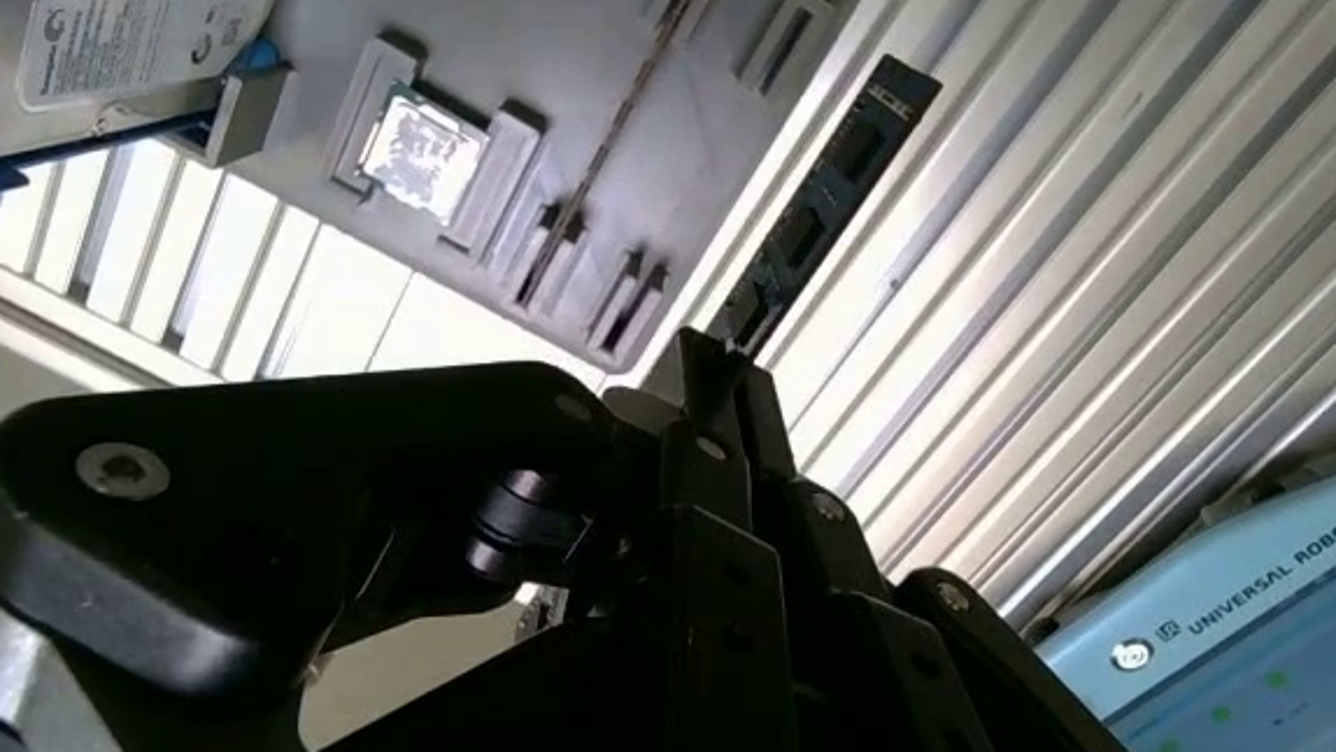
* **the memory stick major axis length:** 5 centimeters
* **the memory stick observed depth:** 15 centimeters
